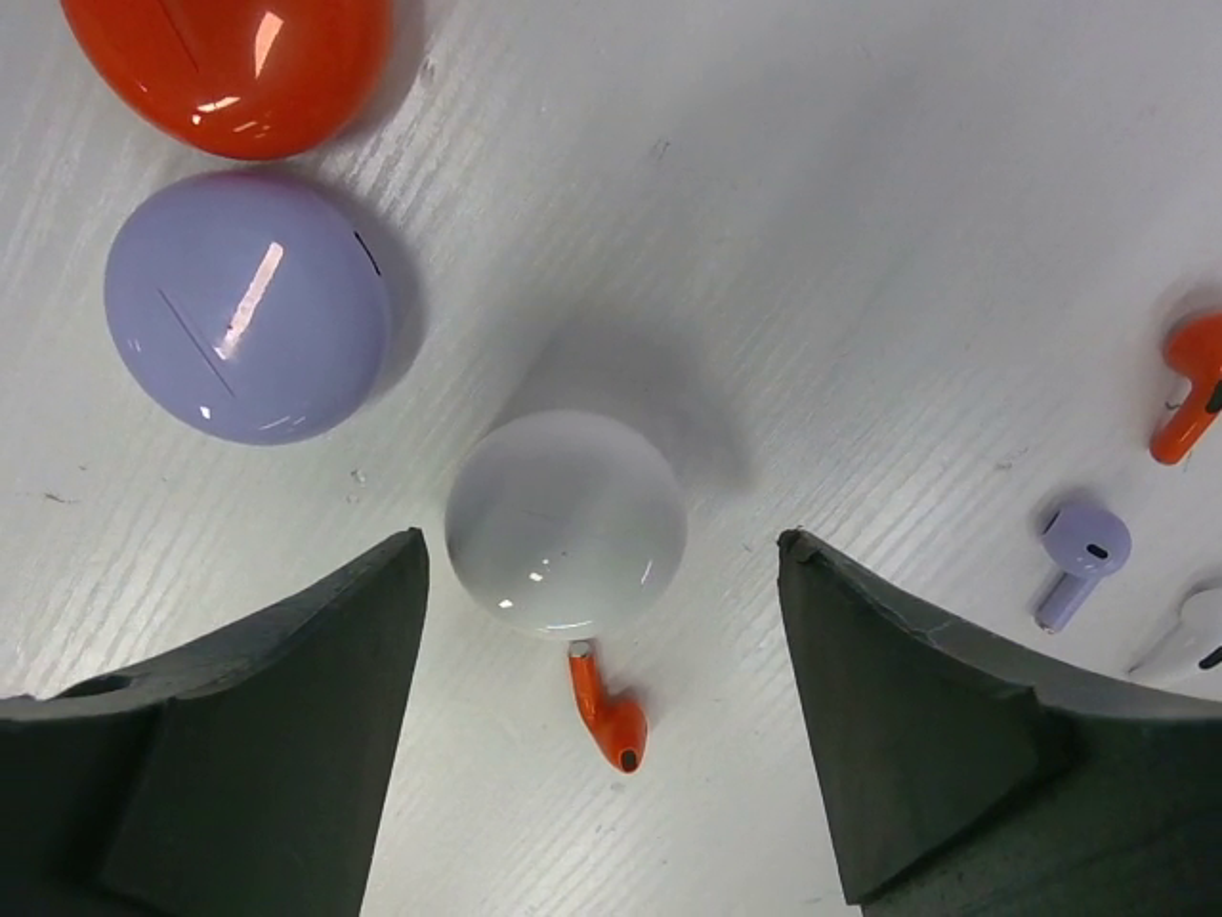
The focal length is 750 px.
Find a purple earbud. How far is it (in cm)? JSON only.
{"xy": [1089, 543], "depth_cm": 15.7}
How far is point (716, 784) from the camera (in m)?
0.194
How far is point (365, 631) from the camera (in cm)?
11.2
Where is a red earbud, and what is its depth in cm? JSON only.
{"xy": [1194, 344], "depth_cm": 14.4}
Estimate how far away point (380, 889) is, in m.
0.207
